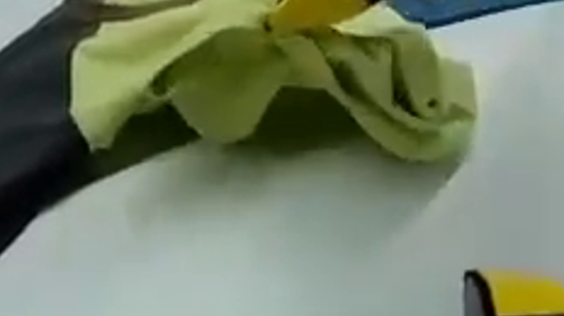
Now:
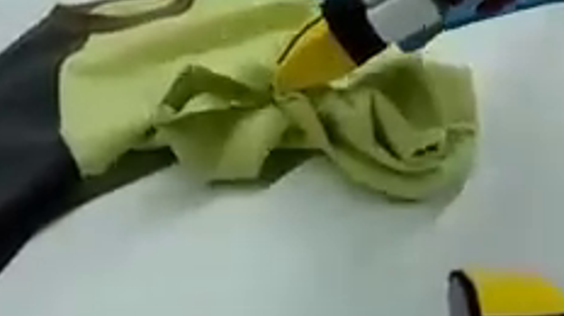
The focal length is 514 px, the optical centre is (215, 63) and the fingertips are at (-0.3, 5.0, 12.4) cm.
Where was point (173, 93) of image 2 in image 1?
[180, 63]
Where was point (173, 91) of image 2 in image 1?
[181, 61]
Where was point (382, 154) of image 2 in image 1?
[398, 110]
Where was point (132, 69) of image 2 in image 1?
[144, 53]
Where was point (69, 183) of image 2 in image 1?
[76, 159]
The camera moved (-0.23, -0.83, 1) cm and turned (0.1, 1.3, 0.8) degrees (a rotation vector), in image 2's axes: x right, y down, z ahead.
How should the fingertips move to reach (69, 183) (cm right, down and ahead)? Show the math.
Match in image 1: (76, 159)
Lens distortion: too large to triangulate
Estimated depth ≈ 26.2 cm
Right of the camera ≈ -7.8 cm
Down from the camera ≈ 6.4 cm
Offset = (right, down, depth) - fingertips = (-7.8, 6.4, 26.2) - (-0.3, 5.0, 12.4) = (-7.5, 1.4, 13.8) cm
If I closed now, would that point be between the fingertips? no
